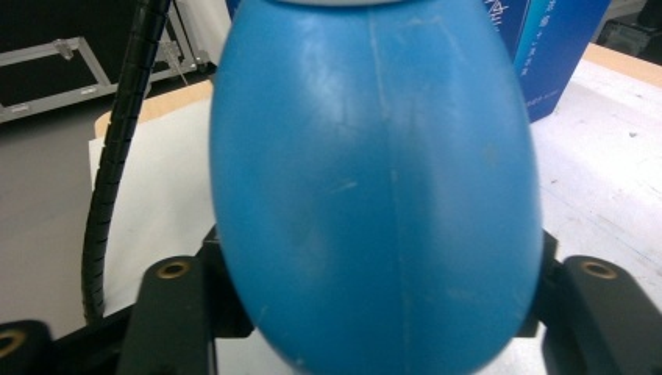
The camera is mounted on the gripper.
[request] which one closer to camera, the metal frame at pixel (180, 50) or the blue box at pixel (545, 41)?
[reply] blue box
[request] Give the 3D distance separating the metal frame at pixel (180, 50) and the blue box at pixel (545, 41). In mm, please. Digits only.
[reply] 1548
